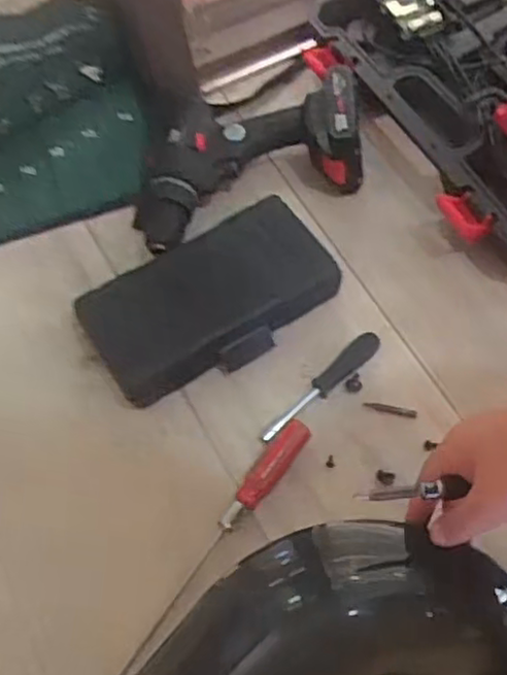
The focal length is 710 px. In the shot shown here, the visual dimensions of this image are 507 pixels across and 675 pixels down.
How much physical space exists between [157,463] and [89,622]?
0.470ft

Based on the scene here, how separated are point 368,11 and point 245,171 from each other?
0.23 meters

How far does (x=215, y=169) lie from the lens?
741mm

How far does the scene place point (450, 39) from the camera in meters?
0.80

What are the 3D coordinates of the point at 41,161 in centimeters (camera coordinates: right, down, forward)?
(-21.1, -17.3, 78.9)

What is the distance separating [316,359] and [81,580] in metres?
0.28

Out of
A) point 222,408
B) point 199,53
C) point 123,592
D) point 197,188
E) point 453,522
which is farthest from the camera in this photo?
point 199,53

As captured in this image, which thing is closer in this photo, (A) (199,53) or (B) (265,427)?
(B) (265,427)

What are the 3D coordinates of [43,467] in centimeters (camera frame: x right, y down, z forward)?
(-18.3, 11.7, 64.3)

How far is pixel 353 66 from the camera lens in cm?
76.3

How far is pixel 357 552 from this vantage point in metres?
0.47

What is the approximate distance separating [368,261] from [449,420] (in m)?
0.18

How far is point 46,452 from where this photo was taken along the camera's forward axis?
0.65 m

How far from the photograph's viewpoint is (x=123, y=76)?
81.4cm

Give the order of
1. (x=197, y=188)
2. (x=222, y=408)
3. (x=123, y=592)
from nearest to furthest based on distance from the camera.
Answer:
1. (x=123, y=592)
2. (x=222, y=408)
3. (x=197, y=188)

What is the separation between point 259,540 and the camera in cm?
57.0

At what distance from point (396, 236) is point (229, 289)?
0.19 metres

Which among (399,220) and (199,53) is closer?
(399,220)

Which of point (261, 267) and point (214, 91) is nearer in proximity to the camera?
point (261, 267)

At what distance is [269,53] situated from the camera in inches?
33.76

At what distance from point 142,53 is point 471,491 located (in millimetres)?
600

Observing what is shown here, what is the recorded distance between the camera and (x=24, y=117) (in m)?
0.81

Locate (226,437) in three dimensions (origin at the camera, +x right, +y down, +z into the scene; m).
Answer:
(-0.023, 0.089, 0.630)
